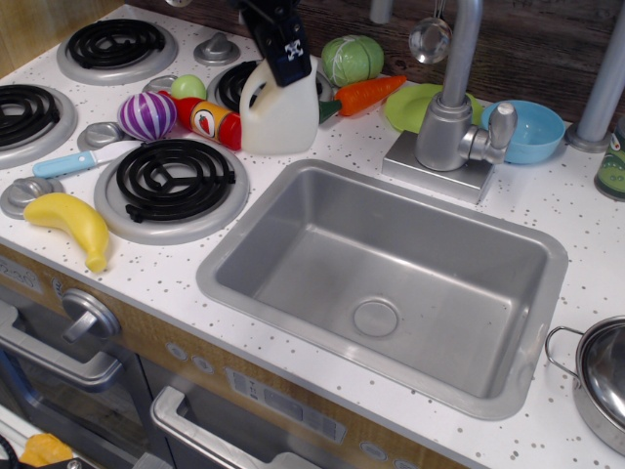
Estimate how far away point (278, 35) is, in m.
0.38
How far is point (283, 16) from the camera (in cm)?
35.5
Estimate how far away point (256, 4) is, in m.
0.37
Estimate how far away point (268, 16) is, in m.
0.36
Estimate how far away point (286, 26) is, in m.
0.35
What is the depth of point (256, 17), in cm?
41.4
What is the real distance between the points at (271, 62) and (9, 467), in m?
0.27
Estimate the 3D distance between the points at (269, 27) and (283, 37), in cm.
2.3
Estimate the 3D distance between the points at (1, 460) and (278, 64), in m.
0.27
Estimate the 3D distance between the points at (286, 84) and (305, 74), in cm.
1.6
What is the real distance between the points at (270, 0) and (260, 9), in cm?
1.0
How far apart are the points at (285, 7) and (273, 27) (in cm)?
1.6
